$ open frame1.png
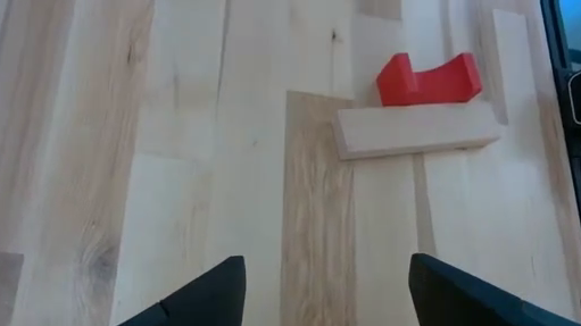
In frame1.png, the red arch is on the right.
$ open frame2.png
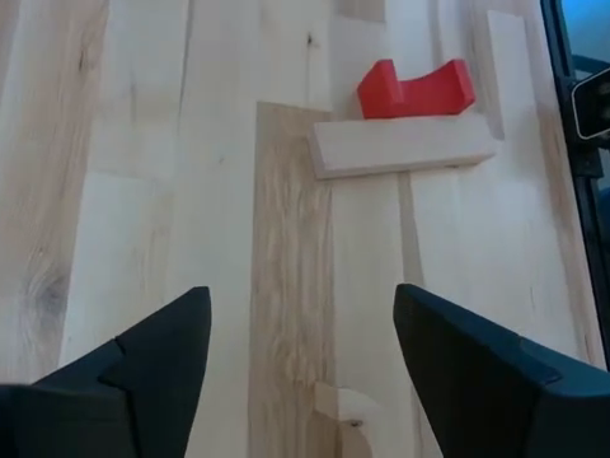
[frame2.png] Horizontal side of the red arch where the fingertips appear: left
